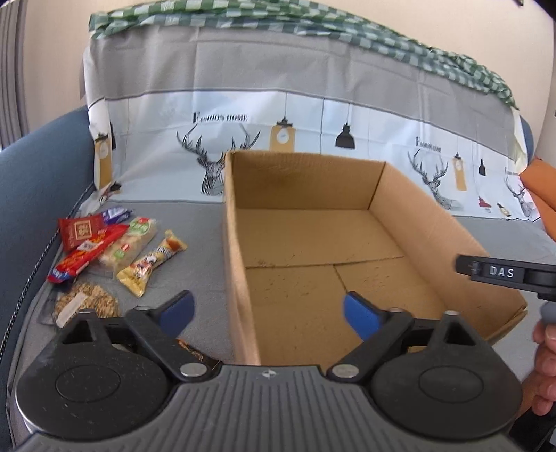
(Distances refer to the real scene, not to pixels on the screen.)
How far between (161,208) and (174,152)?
0.16m

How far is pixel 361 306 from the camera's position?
4.61 inches

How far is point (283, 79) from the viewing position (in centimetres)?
54.3

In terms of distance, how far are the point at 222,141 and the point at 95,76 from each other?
352 mm

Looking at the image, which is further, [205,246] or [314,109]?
[314,109]

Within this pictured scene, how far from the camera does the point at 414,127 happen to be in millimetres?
637

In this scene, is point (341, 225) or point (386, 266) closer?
point (386, 266)

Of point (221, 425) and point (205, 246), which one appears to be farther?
point (205, 246)

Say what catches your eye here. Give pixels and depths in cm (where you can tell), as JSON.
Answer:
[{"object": "cardboard box", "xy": [238, 264]}, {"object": "printed backrest cover", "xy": [313, 115], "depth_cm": 58.8}, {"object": "blue armrest", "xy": [38, 181]}]

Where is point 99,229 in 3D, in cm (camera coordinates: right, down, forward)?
(-27.1, -0.5, 34.9)

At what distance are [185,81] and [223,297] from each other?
19.19 inches

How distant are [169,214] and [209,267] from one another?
0.500 ft

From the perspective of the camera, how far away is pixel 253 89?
0.54 m

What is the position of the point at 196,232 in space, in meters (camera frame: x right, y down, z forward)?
(-0.120, -0.001, 0.412)

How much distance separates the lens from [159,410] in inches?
1.67

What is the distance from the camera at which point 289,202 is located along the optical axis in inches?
16.98

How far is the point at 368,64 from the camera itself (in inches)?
21.96

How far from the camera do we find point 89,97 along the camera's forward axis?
15.72 inches
